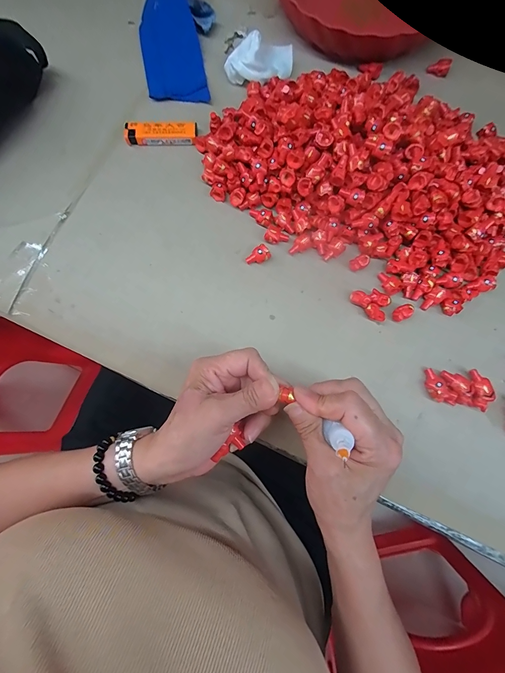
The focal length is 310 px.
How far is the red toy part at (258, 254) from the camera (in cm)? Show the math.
Edge pixels: (245, 261), (269, 249)
True size ≈ 2.8 cm
Size in the image = √((269 - 245)² + (261 - 249)²) = 27 px
Depth = focal length · true size / size in the image = 310 · 2.8 / 27 = 32.1 cm
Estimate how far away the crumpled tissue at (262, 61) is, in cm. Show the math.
Edge pixels: (224, 63), (293, 63)
True size ≈ 8.1 cm
Size in the image = 293 - 224 = 69 px
Depth = focal length · true size / size in the image = 310 · 8.1 / 69 = 36.4 cm
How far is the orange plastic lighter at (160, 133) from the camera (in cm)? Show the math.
Edge pixels: (123, 133), (197, 133)
True size ≈ 8.3 cm
Size in the image = 197 - 123 = 74 px
Depth = focal length · true size / size in the image = 310 · 8.3 / 74 = 34.8 cm
